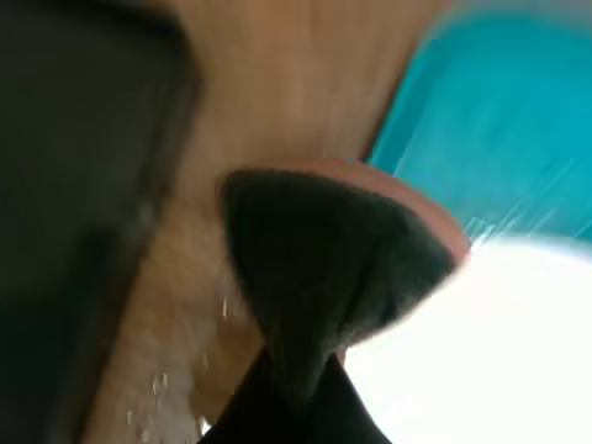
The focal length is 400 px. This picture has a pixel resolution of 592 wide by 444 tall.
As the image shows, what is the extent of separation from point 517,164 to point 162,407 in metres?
0.221

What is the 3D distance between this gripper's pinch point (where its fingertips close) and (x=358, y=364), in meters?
0.116

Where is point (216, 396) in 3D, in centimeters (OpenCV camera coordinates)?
(-4.2, 9.1, 20.8)

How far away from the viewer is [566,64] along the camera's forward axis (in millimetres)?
196

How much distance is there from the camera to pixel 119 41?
0.218 meters

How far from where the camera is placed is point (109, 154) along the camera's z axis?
0.217m

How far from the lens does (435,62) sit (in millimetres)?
203

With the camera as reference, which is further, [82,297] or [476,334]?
[82,297]

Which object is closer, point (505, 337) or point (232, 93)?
point (505, 337)

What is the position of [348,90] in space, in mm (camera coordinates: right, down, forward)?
(27, -68, 208)

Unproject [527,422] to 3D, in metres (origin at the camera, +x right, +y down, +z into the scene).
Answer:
(0.113, 0.098, 0.194)

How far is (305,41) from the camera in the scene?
0.694 ft

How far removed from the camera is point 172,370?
0.211 meters

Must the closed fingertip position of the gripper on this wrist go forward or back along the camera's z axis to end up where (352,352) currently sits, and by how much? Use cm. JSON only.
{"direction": "forward", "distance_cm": 10.5}

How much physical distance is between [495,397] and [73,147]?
256 mm

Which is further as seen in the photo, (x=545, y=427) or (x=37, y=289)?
(x=37, y=289)

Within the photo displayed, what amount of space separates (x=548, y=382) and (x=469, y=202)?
94 millimetres

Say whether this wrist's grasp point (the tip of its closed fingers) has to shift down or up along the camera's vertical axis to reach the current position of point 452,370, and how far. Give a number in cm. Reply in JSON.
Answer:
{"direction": "down", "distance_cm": 4.0}

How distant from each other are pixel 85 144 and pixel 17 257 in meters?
0.074

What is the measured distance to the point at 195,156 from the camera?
0.215 m

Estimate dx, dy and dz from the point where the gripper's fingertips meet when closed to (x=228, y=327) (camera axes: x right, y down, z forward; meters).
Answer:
(-0.034, 0.021, 0.114)

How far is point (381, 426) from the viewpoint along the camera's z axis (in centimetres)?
19.7

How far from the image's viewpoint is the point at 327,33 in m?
0.210

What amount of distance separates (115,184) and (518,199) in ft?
0.684

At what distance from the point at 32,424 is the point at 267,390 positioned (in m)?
0.221
